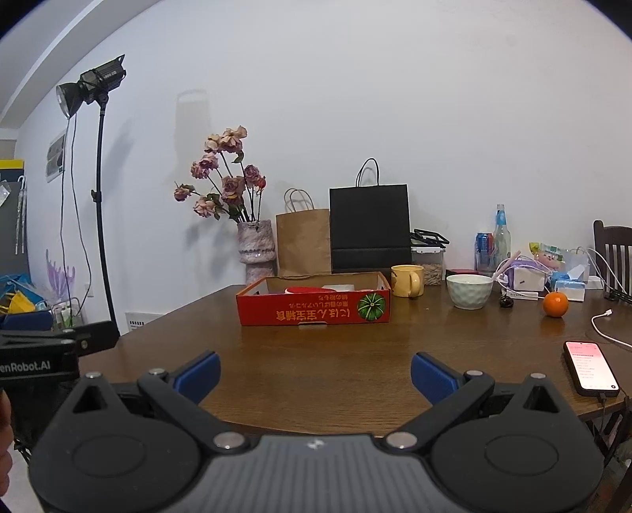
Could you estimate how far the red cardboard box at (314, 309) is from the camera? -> approx. 60.4 cm
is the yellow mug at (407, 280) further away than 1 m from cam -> no
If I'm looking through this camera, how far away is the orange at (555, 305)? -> approx. 48.7 cm
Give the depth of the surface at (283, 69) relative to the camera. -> approx. 94.0 cm
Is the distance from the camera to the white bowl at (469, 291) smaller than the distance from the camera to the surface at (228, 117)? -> yes
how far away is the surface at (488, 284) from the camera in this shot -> approx. 59.3 cm
